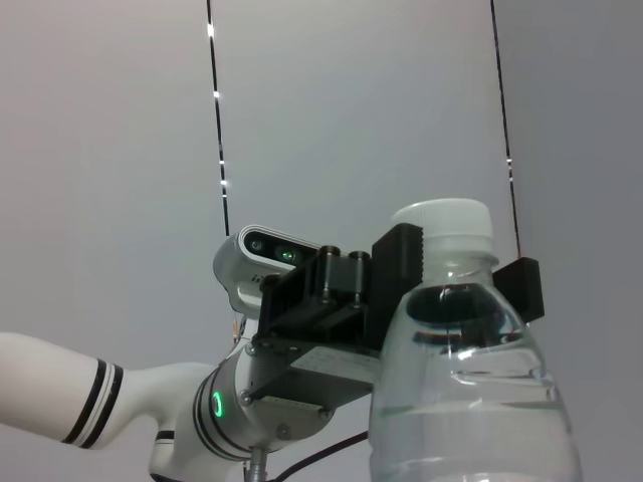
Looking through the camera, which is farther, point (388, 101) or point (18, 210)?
point (388, 101)

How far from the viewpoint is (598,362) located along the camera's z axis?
70.8 cm

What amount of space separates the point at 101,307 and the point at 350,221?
1.068ft

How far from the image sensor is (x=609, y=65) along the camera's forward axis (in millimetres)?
652

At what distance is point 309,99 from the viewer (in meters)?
0.808

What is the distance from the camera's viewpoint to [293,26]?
0.814m

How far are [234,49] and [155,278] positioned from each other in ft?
1.023

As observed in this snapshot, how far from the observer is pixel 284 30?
0.811 meters

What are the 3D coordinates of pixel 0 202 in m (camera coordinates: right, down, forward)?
(-0.383, -0.047, 0.719)

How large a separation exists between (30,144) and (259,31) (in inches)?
12.49

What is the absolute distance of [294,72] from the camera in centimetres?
80.8

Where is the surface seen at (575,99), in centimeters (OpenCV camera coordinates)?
(28.6, -16.5, 71.2)

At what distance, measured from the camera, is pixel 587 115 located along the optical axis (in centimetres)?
69.3

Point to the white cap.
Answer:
[442,215]

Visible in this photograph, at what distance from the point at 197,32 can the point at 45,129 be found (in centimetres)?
22.3

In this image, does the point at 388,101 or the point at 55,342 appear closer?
the point at 55,342

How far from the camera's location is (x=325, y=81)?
0.815 m
